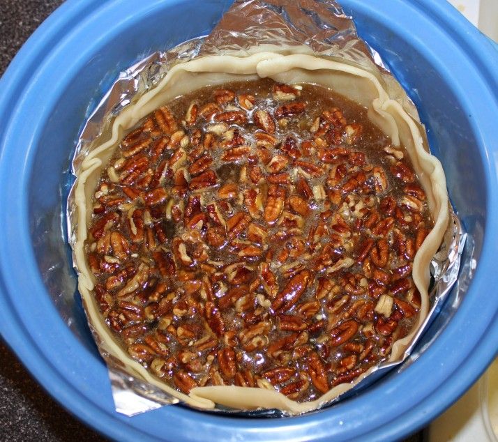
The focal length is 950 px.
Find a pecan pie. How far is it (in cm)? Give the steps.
Position in the image: (261, 234)
Endpoints: (85, 295), (439, 173)
Apparent size = sqrt((439 - 85)^2 + (295 - 173)^2) = 374 px
True size ≈ 23.5 cm
Distance = focal length * true size / apparent size = 950 * 23.5 / 374 = 59.7 cm
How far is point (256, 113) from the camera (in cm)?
62.1
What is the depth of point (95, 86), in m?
0.617
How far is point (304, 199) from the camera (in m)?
0.599
